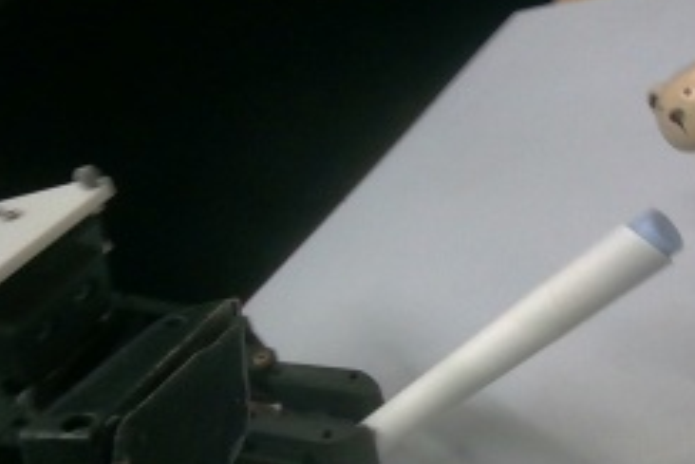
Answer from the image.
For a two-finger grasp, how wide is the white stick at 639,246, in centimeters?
About 1.1 centimeters across.

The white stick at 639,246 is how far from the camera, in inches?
About 4.8 inches.

